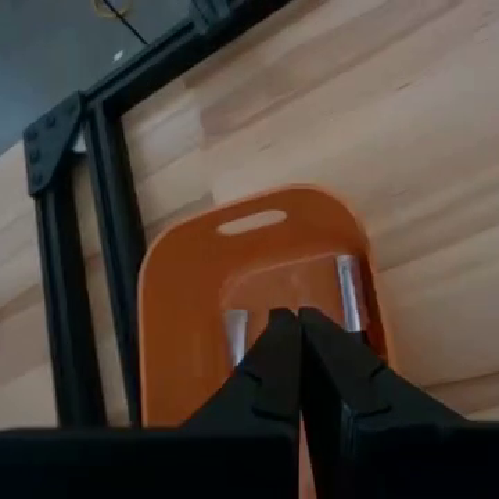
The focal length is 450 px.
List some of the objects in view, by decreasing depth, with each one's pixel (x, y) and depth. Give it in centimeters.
- black metal frame: [96, 112], 31.4 cm
- silver metal cylinder: [234, 322], 24.3 cm
- orange plastic tray: [255, 255], 23.7 cm
- silver metal cylinder: [348, 269], 21.9 cm

